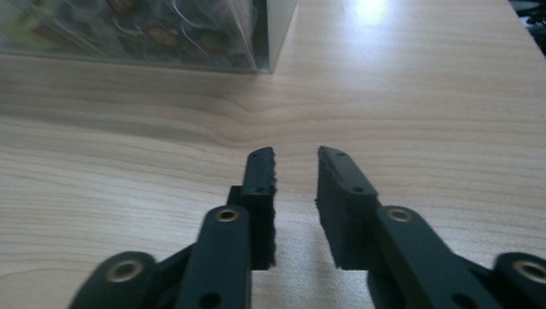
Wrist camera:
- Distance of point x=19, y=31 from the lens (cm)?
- 20.6cm.
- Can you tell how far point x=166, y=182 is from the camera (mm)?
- 152mm.
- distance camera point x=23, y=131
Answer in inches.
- 7.2in.
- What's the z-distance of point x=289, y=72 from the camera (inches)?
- 7.8in.
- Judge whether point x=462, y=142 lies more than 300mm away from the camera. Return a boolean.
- False
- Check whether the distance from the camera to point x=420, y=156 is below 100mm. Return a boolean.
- False
